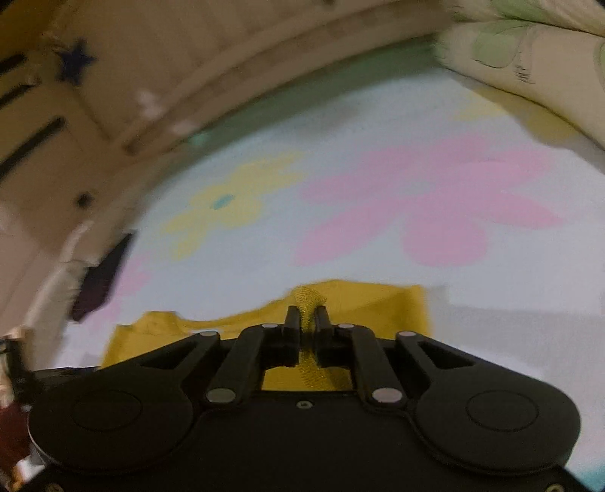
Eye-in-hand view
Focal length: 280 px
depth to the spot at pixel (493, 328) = 6in
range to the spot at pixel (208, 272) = 14in
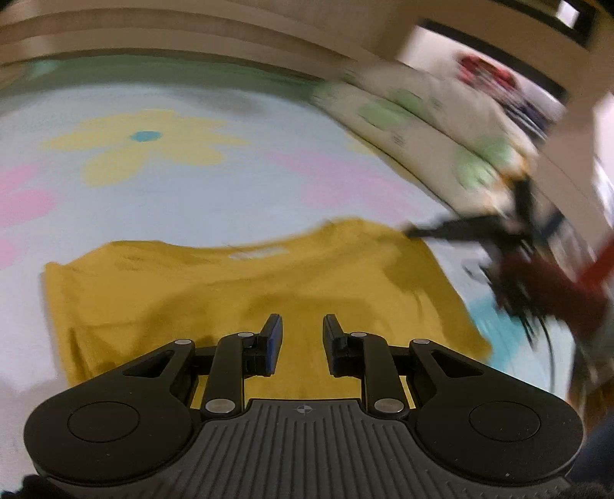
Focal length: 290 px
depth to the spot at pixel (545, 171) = 34in
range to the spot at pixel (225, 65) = 31in
